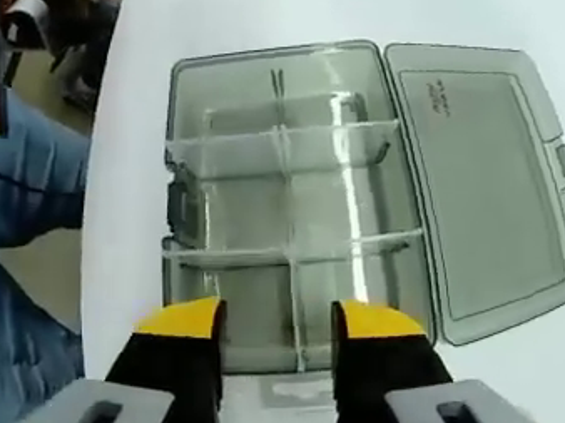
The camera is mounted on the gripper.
camera to pixel (415,218) distance pls
[centimetres] Answer: 16.1
For this image, determine the depth of pixel (146,117). [centimetres] Answer: 22.5
What's the depth to pixel (360,139) (centimetres)? Answer: 17.2
depth of pixel (122,89)
[centimetres] Answer: 23.3
